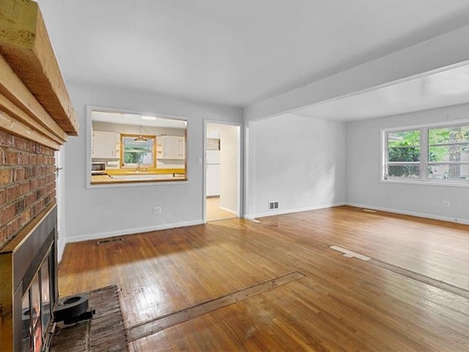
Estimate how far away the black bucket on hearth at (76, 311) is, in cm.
189.1
